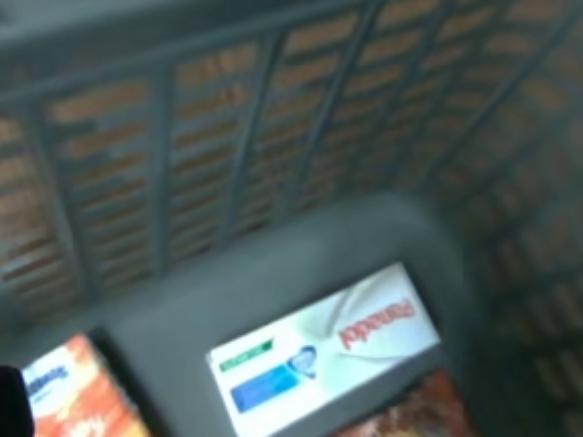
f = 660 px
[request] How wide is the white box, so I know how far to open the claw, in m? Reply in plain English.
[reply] 0.049m or so.
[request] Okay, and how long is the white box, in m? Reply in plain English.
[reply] It's about 0.125m long.
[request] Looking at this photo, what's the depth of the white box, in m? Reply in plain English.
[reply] Somewhere near 0.360m.
